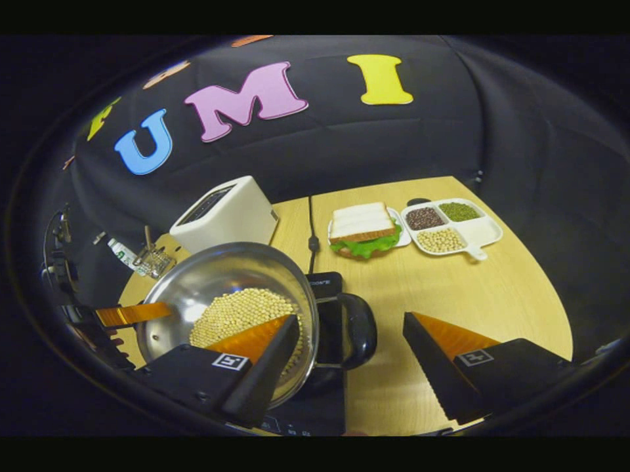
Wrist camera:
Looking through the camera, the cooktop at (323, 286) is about 21.3 cm away.
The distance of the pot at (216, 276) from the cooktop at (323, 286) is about 14.5 cm.
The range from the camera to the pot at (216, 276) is 23.4 cm.
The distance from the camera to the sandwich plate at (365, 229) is 26.2 cm.
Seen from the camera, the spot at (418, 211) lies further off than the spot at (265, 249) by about 10.8 cm.
